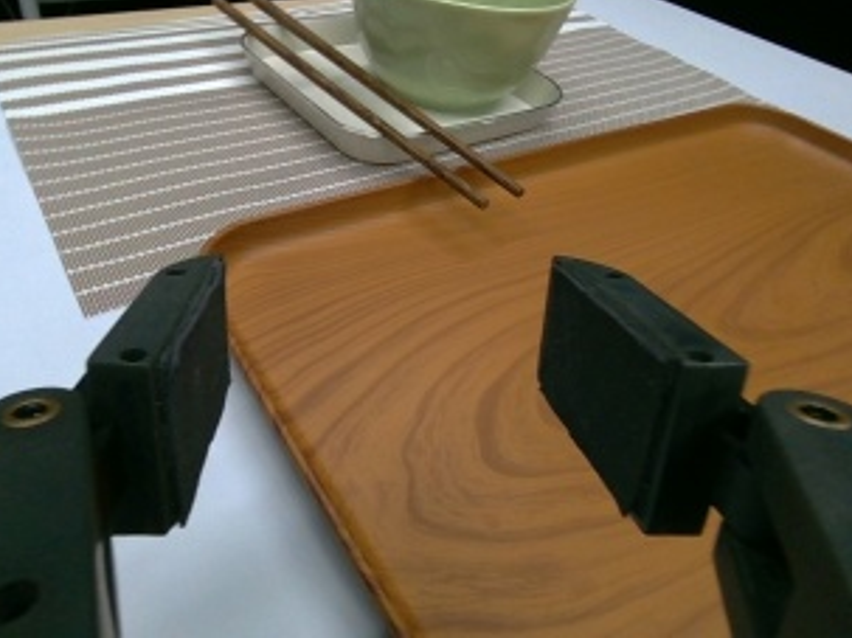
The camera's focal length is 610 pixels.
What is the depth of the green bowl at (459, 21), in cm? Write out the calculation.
Actual size ≈ 9.8 cm
Edges: (364, 37), (555, 37)
Size in the image = 555 - 364 = 191 px
Depth = focal length × actual size / size in the image = 610 × 9.8 / 191 = 31.3 cm
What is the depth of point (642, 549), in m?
0.16
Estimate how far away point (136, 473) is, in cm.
7.6
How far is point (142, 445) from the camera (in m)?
0.07
